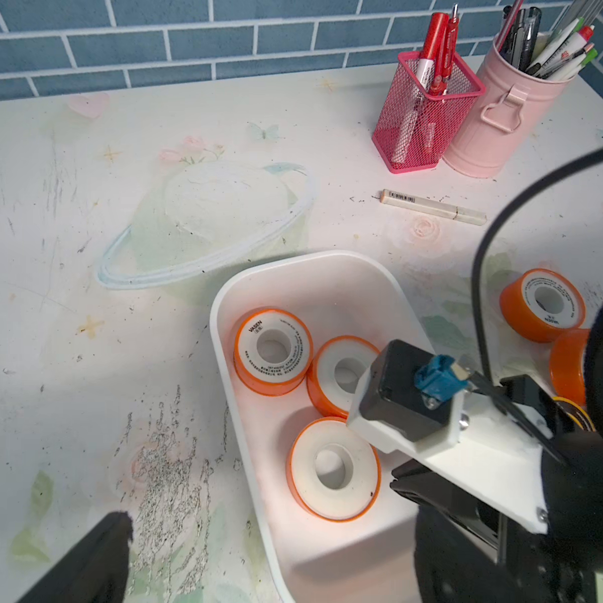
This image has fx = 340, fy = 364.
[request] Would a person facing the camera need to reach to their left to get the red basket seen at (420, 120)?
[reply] yes
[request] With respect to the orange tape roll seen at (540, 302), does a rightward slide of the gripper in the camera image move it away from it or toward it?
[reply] toward it
